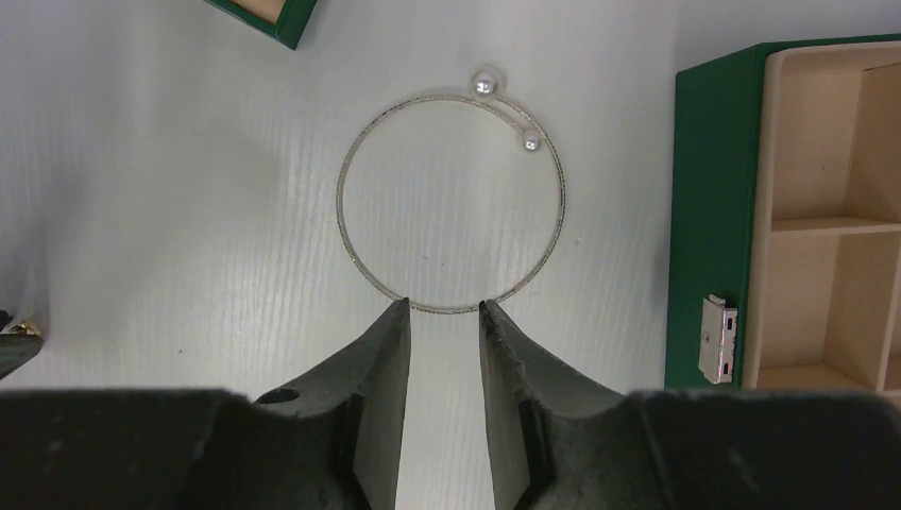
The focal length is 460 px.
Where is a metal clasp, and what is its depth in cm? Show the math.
Location: (717, 340)
Edge pixels: (700, 338), (734, 340)
Size in the image = √((734 − 700)² + (340 − 338)²) = 34 px
Real size ≈ 1.3 cm
Distance from the camera = focal length × real size / size in the image = 460 × 1.3 / 34 = 17.6 cm
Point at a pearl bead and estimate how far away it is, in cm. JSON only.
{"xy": [486, 82], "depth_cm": 20.7}
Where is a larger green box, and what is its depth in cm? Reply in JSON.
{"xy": [701, 213], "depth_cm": 20.2}
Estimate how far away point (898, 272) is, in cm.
20.3
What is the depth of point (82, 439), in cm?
3.2
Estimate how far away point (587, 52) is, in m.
0.214
